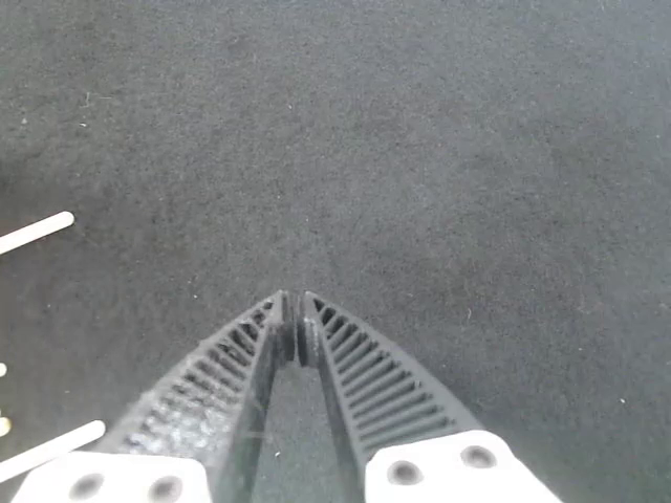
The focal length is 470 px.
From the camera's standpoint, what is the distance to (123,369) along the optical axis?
16.6 cm

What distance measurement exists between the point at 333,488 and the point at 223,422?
0.270 feet

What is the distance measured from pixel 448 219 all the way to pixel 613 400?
8.3cm

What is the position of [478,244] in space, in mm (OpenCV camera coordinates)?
(50, -3, 178)

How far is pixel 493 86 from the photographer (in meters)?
0.20

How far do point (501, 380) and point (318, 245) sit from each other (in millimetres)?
81

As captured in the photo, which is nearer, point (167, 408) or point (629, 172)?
point (167, 408)

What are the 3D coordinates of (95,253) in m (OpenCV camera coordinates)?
(-0.095, 0.000, 0.181)

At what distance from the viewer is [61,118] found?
0.20 meters

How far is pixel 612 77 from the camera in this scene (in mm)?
202

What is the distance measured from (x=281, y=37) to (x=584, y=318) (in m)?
0.17

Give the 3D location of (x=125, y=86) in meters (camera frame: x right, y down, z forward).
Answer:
(-0.096, -0.072, 0.207)

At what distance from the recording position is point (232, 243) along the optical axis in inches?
7.11

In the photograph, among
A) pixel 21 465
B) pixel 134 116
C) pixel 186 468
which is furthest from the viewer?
pixel 134 116

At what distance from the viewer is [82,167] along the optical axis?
0.19m

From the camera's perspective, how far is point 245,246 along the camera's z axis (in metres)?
0.18

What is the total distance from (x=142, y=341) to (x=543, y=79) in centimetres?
19.2

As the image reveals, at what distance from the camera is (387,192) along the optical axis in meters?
0.19

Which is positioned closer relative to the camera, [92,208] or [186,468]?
[186,468]

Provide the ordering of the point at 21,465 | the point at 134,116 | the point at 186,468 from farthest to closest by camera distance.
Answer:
the point at 134,116, the point at 21,465, the point at 186,468

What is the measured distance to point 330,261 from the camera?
0.18m

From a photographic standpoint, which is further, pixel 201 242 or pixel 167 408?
pixel 201 242

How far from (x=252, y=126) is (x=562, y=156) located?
0.13 metres
